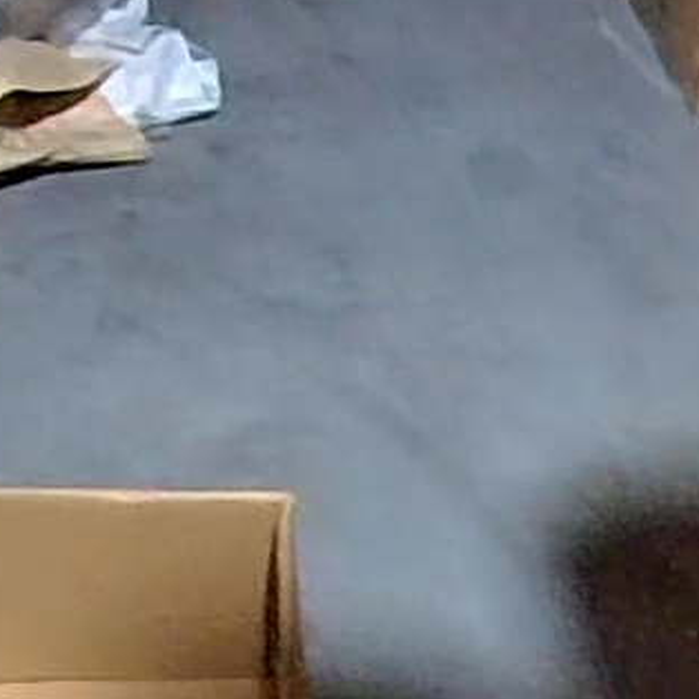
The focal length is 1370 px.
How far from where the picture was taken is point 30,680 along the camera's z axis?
39.58 inches

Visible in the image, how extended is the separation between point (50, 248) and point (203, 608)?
0.575 meters

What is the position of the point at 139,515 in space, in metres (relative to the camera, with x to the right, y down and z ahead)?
(-0.139, 0.109, 0.890)

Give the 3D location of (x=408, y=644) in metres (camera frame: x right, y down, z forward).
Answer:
(0.048, 0.239, 1.101)

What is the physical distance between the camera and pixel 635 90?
1621 millimetres

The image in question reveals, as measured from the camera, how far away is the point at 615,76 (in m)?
1.626

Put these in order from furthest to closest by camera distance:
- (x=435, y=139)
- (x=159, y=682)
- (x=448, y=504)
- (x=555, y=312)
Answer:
(x=435, y=139)
(x=555, y=312)
(x=448, y=504)
(x=159, y=682)

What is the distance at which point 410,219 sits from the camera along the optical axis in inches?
57.57

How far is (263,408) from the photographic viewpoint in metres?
1.271

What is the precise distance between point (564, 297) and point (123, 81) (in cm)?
56.1

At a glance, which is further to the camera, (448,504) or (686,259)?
(686,259)

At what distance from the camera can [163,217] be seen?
146.2cm

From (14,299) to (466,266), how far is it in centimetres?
45.9

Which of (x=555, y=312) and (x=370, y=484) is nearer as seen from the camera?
(x=370, y=484)

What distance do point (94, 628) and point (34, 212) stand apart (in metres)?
0.619

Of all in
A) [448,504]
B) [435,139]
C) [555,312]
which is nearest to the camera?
[448,504]

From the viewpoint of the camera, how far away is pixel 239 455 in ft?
4.108

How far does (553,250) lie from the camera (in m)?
1.441

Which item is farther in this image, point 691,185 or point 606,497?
point 691,185

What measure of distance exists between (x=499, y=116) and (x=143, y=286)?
1.539 feet

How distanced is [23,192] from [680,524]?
76.2 centimetres

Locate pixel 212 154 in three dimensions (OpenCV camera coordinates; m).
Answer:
(-0.158, -0.223, 1.580)

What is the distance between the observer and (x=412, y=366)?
1.342m
